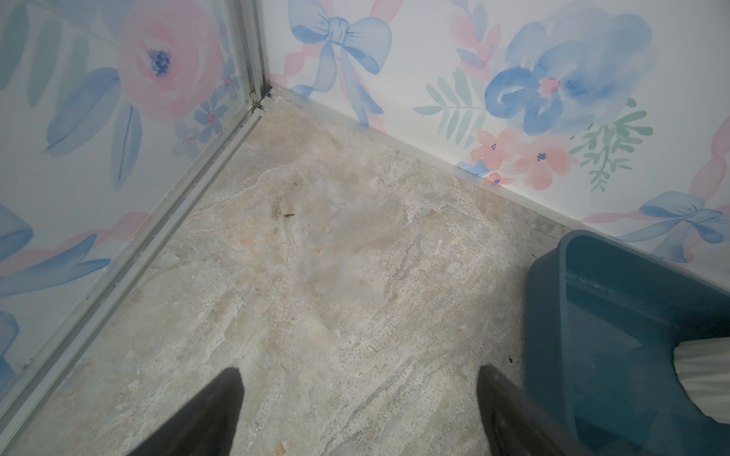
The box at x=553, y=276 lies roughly 289 millimeters from the fingertips.
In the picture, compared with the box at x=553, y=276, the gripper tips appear lower.
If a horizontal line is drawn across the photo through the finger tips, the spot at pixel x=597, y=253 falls above it.
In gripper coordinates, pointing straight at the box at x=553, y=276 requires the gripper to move down.
